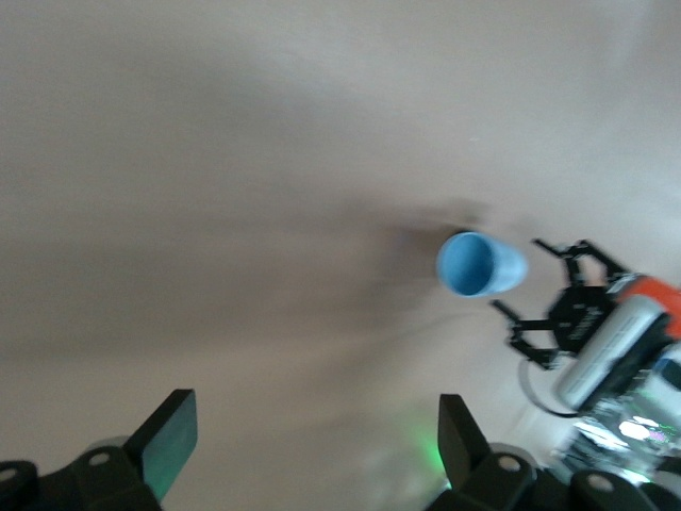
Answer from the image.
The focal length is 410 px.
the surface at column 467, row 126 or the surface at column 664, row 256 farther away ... The surface at column 664, row 256
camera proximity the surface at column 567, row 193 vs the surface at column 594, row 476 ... The surface at column 594, row 476
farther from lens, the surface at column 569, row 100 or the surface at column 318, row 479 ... The surface at column 318, row 479
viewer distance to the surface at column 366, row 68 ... 34.2 cm
